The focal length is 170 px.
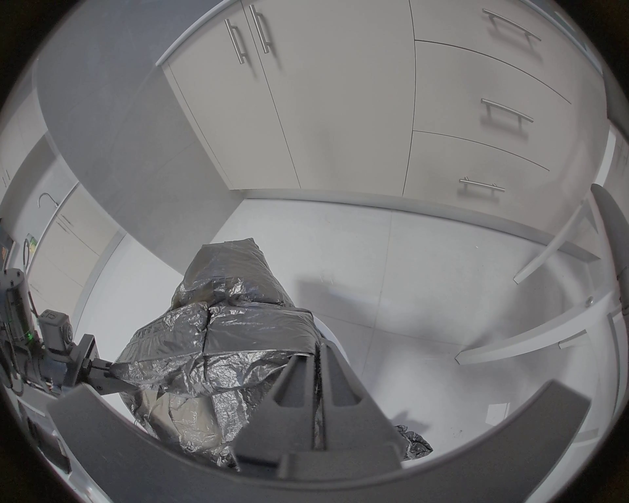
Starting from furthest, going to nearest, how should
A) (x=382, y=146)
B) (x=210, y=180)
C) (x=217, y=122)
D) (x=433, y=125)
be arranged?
(x=210, y=180)
(x=217, y=122)
(x=382, y=146)
(x=433, y=125)

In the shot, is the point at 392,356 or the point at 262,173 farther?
the point at 262,173

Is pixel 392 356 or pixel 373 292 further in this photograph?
pixel 373 292

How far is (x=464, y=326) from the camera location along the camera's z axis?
0.352 metres

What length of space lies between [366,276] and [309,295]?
0.187 meters

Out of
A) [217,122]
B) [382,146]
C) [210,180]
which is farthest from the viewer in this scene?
[210,180]

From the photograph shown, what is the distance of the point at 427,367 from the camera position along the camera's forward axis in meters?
0.327

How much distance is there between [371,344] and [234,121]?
81.7cm

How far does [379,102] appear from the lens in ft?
1.022

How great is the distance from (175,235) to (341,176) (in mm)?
693

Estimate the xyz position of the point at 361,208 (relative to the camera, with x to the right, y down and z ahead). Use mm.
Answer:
(194, -181, 679)

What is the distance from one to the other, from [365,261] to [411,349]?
0.956ft

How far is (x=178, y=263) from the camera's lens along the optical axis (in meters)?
0.606

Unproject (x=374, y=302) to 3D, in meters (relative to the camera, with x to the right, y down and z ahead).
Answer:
(0.172, 0.144, 0.457)

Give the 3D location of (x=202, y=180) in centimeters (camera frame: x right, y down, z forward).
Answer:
(-50.2, -31.9, 64.1)

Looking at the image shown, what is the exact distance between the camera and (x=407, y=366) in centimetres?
34.2

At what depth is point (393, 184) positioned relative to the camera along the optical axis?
19.45 inches

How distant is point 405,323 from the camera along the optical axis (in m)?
0.404

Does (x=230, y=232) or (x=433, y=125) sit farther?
(x=230, y=232)

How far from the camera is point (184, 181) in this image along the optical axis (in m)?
0.562

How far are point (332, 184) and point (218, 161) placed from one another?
52.8cm

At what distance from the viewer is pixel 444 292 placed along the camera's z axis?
1.383 ft

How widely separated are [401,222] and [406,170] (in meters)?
0.215
